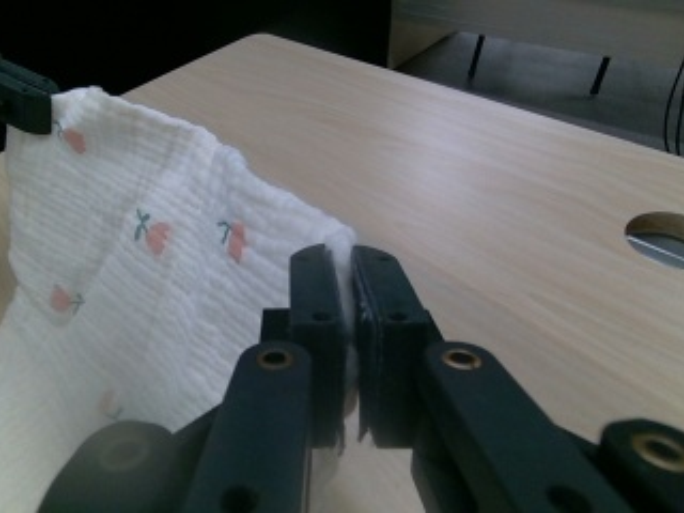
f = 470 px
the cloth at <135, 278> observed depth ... 21.6 centimetres
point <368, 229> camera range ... 33.0 centimetres
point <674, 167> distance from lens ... 34.1 centimetres
